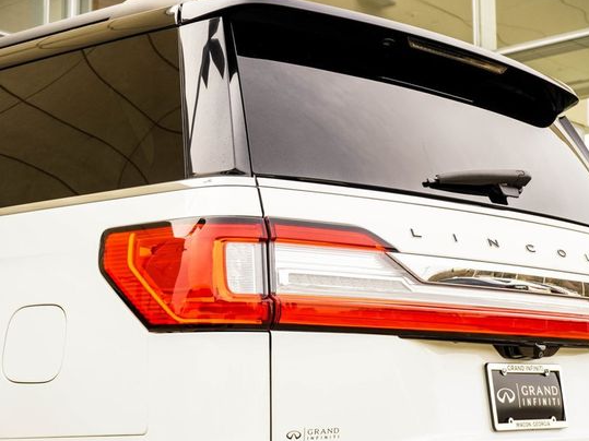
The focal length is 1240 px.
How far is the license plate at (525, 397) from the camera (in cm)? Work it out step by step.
Edge pixels: (489, 397), (563, 397)
True span ~ 18.3 cm
Span in the image = 563 - 489 = 74 px
Distance = focal length * true span / span in the image = 1240 * 18.3 / 74 = 306.6 cm
